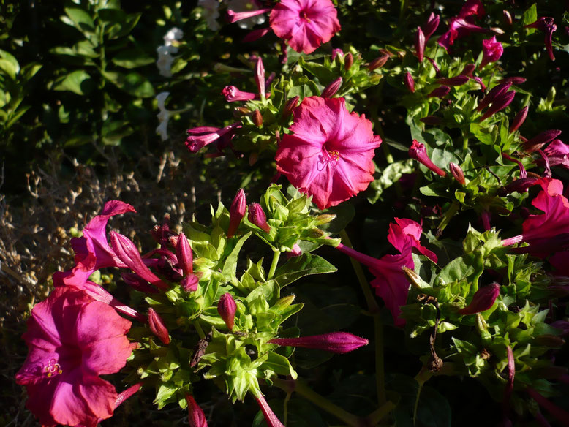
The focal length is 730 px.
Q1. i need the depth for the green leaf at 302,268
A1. 27.0 centimeters

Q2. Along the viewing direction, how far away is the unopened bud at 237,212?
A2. 26.1 centimeters

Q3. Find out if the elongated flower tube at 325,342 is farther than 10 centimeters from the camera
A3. Yes

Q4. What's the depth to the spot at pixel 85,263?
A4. 25.1 centimeters

